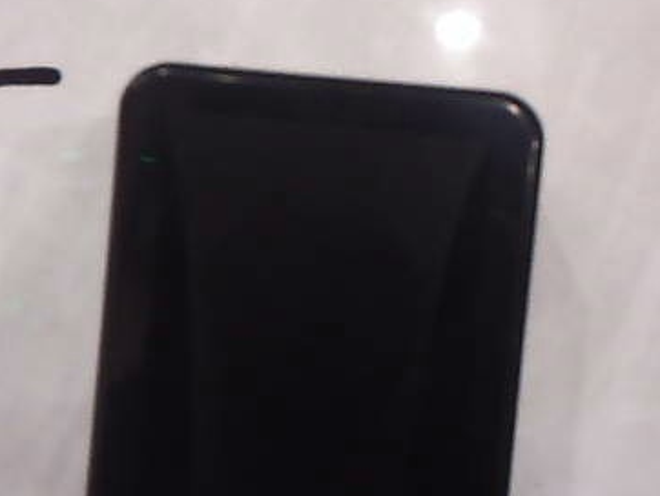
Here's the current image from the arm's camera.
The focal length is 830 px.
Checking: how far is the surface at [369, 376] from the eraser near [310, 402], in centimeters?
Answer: 0.7 cm.
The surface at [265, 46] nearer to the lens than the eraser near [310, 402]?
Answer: Nope.
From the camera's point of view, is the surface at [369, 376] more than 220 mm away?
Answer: Nope.
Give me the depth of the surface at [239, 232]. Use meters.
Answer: 0.092 m.
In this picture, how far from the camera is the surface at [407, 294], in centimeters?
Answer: 9.0 cm.
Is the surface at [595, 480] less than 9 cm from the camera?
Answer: Nope.
